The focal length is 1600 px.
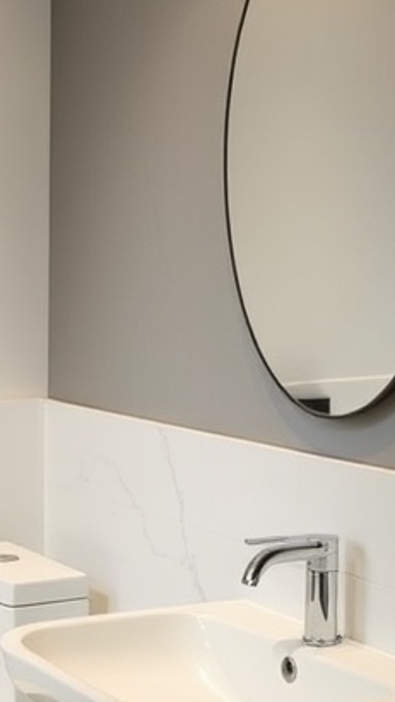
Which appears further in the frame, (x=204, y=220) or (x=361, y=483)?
(x=204, y=220)

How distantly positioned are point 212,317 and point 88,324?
19.0 inches

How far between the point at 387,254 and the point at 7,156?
120cm

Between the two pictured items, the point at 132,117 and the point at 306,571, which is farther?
the point at 132,117

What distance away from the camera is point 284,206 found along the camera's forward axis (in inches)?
92.4

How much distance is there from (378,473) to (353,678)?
0.28 m

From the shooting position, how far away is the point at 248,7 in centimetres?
243

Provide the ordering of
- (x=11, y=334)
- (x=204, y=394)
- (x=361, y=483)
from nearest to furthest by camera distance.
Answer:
(x=361, y=483)
(x=204, y=394)
(x=11, y=334)

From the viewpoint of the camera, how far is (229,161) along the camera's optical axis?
2.49m

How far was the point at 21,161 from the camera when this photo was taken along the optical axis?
313 centimetres

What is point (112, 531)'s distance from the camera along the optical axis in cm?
288

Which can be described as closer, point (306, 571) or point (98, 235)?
point (306, 571)

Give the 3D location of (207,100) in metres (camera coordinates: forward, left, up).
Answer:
(2.59, -0.02, 0.40)

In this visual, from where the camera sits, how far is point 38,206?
3155 mm

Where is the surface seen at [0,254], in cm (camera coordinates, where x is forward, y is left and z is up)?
(312, 38, 19)

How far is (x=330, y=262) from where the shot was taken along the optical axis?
2248mm

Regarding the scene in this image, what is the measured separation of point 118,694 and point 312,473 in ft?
1.36

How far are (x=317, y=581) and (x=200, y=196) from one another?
2.43 feet

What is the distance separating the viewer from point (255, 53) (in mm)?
2415

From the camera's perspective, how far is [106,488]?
290cm

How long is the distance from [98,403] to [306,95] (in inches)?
34.9

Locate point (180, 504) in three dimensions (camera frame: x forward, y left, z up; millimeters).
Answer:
(2637, 28, -253)

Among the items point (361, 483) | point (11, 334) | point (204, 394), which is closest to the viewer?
point (361, 483)
